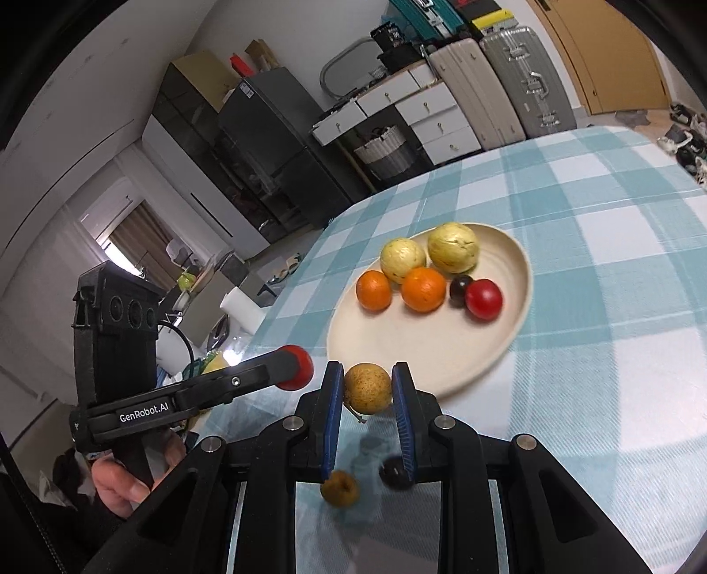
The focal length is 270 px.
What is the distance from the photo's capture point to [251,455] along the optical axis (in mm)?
63

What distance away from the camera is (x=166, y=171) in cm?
239.1

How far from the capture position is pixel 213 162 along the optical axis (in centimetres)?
221.1

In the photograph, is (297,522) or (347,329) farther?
(347,329)

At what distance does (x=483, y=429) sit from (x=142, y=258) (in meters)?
5.126

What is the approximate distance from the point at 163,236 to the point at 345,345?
193.13 inches

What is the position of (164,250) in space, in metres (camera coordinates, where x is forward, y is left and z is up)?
(3.610, 3.438, 0.938)

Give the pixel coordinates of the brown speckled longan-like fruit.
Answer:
(368, 387)

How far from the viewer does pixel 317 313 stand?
375mm

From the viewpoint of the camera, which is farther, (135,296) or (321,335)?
(321,335)

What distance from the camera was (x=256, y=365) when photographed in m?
0.156

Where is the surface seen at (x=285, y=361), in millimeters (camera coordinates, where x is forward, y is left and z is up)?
(173, 54, -37)

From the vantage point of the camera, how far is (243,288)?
1.693 metres

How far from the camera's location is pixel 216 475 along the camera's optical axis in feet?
0.164

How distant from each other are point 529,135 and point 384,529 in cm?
181.0

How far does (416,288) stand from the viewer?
0.229 meters

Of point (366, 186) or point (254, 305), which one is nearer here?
point (254, 305)

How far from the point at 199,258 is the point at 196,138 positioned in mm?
1645
